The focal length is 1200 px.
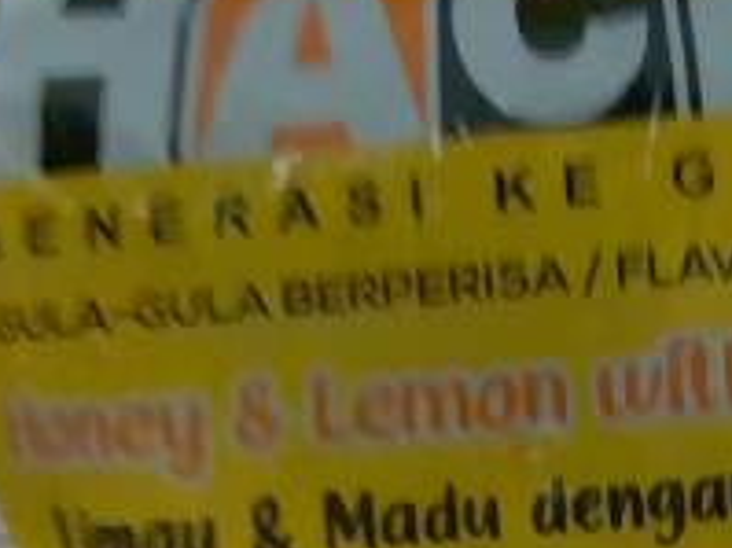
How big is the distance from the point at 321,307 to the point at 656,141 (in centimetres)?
2.7

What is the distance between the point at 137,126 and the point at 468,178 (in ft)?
0.083

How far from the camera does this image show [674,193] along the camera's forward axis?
84mm

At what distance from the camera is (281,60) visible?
0.302ft

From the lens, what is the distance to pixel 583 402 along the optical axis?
8.4 centimetres

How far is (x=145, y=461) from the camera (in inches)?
3.56

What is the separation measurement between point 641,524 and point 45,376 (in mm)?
45

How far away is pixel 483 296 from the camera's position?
0.086 meters

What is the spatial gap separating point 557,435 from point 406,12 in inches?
1.32

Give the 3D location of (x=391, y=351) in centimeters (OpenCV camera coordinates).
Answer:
(0.2, 0.6, 8.7)

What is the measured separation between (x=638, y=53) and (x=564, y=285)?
0.059 feet

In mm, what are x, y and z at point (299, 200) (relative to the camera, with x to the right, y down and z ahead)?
(-4, -5, 89)

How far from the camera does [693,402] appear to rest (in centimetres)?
8.3

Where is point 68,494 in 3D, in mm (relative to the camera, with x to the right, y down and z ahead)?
(-21, 16, 92)

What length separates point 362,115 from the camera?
3.52 inches

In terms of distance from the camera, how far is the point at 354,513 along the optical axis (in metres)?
0.087

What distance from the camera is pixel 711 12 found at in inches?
3.38

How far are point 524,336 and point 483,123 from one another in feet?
0.052
